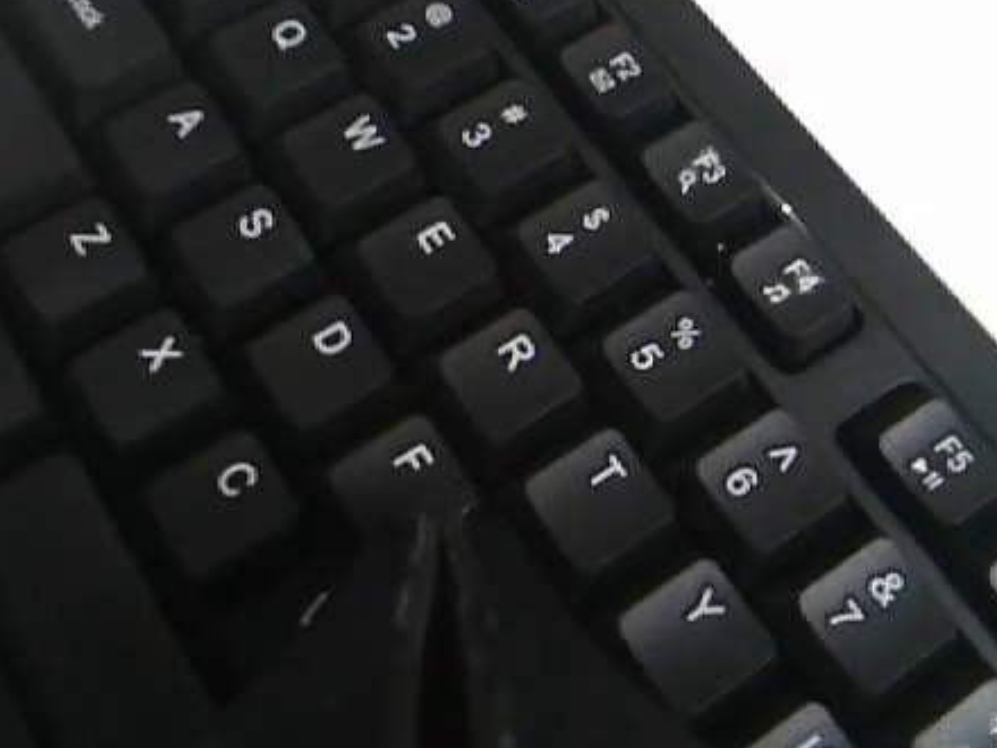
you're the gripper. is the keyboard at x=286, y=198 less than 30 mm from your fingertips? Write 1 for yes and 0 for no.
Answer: 0
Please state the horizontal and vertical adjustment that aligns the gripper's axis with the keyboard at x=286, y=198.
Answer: 20 mm to the left; 39 mm up
